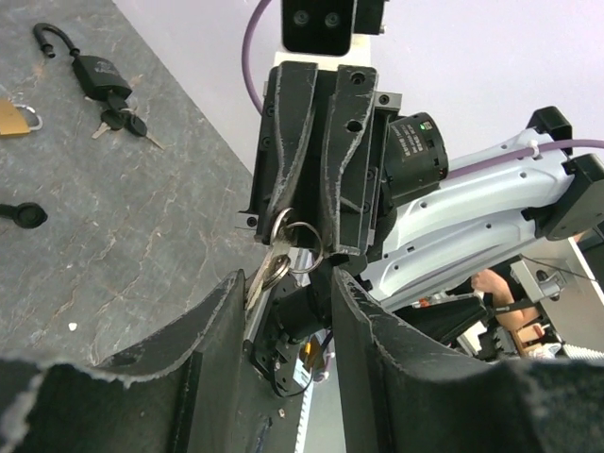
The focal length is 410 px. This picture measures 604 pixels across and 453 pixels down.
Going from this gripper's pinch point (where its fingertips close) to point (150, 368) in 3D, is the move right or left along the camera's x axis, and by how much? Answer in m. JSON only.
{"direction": "left", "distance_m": 0.019}

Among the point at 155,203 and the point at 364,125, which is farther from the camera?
the point at 155,203

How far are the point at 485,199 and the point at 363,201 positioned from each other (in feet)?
0.661

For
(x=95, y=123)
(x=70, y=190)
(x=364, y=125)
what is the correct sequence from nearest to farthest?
(x=364, y=125)
(x=70, y=190)
(x=95, y=123)

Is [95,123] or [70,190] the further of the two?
[95,123]

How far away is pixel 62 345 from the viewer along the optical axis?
0.313 m

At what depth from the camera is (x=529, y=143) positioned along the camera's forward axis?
37.5 centimetres

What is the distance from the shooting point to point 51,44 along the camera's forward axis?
457 millimetres

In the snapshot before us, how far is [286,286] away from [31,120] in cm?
38.5

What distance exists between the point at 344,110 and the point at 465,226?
0.297 m

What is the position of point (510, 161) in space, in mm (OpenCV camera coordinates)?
(189, -59, 373)

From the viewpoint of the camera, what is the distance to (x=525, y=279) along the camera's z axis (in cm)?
97.2

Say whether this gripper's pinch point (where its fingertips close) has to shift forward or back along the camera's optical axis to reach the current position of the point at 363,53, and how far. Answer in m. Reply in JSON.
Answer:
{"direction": "forward", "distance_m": 0.098}

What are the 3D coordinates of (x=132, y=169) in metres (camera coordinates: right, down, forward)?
(-0.202, -0.068, 0.483)

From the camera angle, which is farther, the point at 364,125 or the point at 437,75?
the point at 437,75

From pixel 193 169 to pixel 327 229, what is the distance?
467 millimetres

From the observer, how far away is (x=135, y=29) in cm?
65.9

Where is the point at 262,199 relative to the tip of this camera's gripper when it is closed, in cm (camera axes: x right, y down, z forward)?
(-1.8, -3.4, 8.7)

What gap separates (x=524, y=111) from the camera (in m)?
0.690

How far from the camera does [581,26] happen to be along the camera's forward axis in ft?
2.046

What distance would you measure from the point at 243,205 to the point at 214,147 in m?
0.112

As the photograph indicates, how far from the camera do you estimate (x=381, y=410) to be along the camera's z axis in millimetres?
63

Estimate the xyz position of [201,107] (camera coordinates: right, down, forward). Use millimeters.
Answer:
(-183, -217, 739)

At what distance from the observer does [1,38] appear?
41.7 centimetres

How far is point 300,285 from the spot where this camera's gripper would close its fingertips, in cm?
51.7

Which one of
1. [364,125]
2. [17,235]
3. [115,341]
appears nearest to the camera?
[364,125]

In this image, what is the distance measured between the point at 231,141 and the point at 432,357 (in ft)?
2.392
